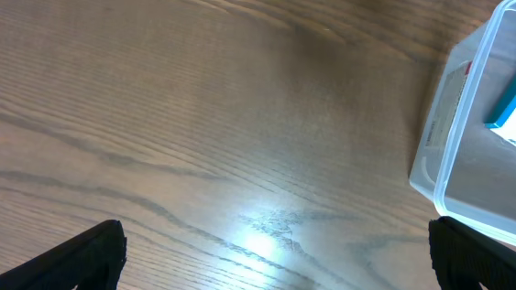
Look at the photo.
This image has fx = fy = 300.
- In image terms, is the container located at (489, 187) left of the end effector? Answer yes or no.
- No
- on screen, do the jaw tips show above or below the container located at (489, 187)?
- Below
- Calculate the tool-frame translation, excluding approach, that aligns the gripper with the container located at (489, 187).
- Right by 21.7 centimetres, down by 12.5 centimetres
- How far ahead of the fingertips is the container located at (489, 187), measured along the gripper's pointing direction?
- 18.5 centimetres
